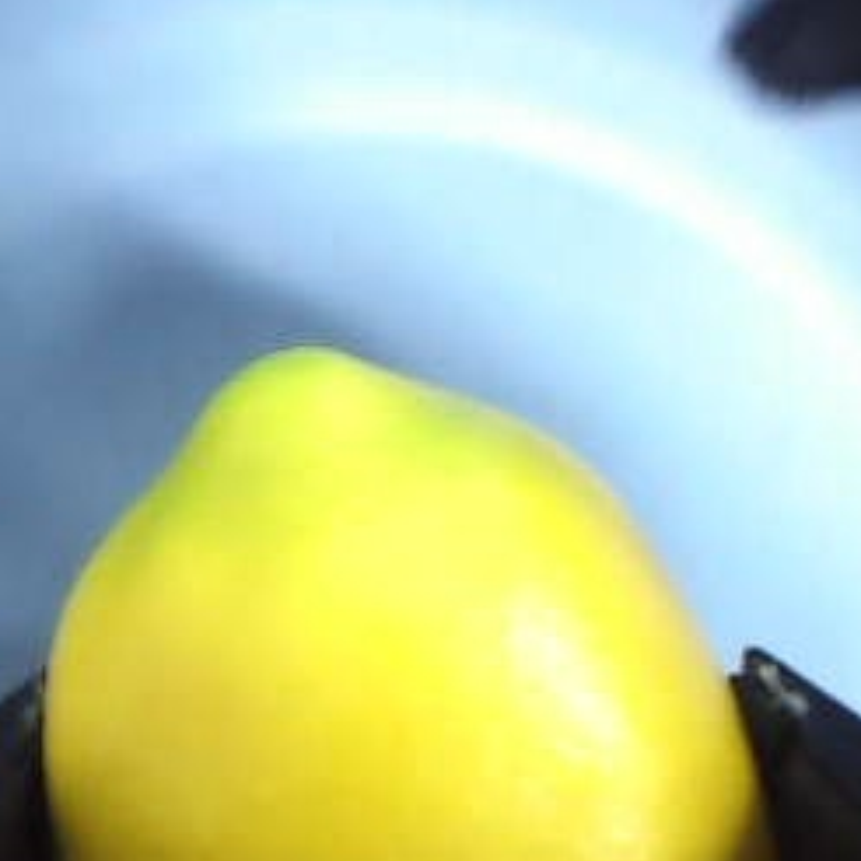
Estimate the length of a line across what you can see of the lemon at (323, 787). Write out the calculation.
True size ~ 5.0 cm
Endpoints: (50, 787), (757, 787)
Size in pixels = 757 - 50 = 707 px
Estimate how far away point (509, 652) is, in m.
0.10
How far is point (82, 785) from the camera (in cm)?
11.1
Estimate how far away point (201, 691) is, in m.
0.11
